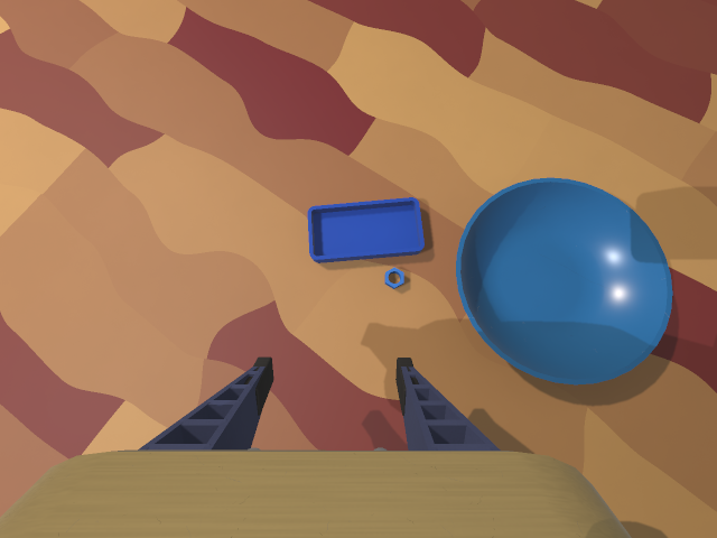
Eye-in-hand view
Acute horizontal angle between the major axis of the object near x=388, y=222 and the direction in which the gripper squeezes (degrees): 5
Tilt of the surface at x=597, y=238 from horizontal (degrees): 41
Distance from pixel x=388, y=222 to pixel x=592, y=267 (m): 0.145
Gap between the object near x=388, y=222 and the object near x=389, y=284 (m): 0.009
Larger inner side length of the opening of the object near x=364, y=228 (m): 0.076
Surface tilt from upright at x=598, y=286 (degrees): 62
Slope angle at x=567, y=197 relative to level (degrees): 54
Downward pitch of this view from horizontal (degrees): 78
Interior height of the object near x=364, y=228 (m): 0.008
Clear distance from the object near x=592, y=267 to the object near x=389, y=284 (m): 0.038
